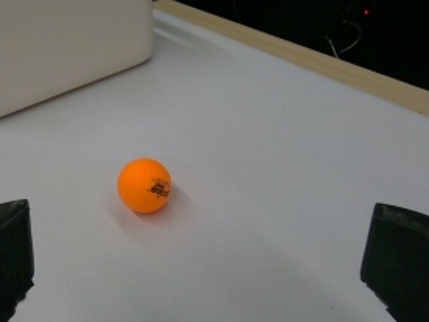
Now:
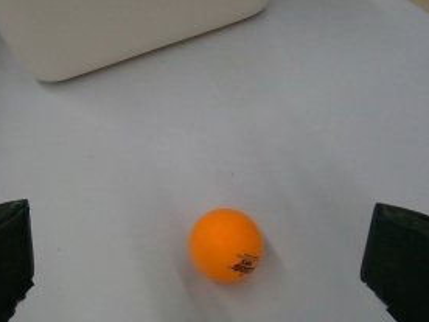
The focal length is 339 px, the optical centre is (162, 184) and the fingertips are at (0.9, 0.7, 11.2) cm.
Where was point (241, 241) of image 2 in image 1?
[152, 170]
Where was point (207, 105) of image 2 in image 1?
[118, 117]
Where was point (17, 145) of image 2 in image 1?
out of view
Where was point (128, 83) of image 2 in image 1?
[53, 113]
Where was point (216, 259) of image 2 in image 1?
[137, 187]
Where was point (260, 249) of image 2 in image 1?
[169, 182]
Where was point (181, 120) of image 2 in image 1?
[99, 128]
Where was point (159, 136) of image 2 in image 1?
[83, 140]
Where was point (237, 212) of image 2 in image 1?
[147, 158]
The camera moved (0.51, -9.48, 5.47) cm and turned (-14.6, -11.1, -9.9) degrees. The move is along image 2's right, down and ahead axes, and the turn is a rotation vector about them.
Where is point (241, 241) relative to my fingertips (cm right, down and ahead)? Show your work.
In image 1: (152, 170)
Lens distortion: small
With the camera's turn undone = (152, 170) rotated by (14.6, 11.1, 9.9) degrees = (230, 84)
Parallax in y = 84 − 241 = -157 px
Pixels from centre = 84 − 184 = -100 px
Depth = (focal length × move down − pixels from centre × move ahead) / parallax = (339 × (-9.48) − (-100) × 5.47) / (-157) = (-3213.72 − (-547)) / (-157) = -2666.72 / (-157) = 17.0 cm
Right of the camera = (x − centre x) × depth / focal length = (241 − 162) × 17.0 / 339 = 4.0 cm
Down from the camera = (y − centre y) × depth / focal length = (241 − 184) × 17.0 / 339 = 2.9 cm
From the fingertips = (right, down, depth) − fingertips = (4.0, 2.9, 17.0) − (0.9, 0.7, 11.2) = (3.1, 2.2, 5.8) cm
Is that point where the fingertips would close? no
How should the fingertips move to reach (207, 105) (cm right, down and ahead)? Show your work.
In image 1: (118, 117)
Lens distortion: small
With the camera's turn undone = (118, 117) rotated by (14.6, 11.1, 9.9) degrees = (204, 19)
Parallax in y = 19 − 105 = -86 px
Pixels from centre = 19 − 184 = -165 px
Depth = (focal length × move down − pixels from centre × move ahead) / parallax = (339 × (-9.48) − (-165) × 5.47) / (-86) = (-3213.72 − (-902.55)) / (-86) = -2311.17 / (-86) = 26.9 cm
Right of the camera = (x − centre x) × depth / focal length = (207 − 162) × 26.9 / 339 = 3.6 cm
Down from the camera = (y − centre y) × depth / focal length = (105 − 184) × 26.9 / 339 = -6.3 cm
From the fingertips = (right, down, depth) − fingertips = (3.6, -6.3, 26.9) − (0.9, 0.7, 11.2) = (2.7, -7.0, 15.7) cm
Is that point where the fingertips would close? no
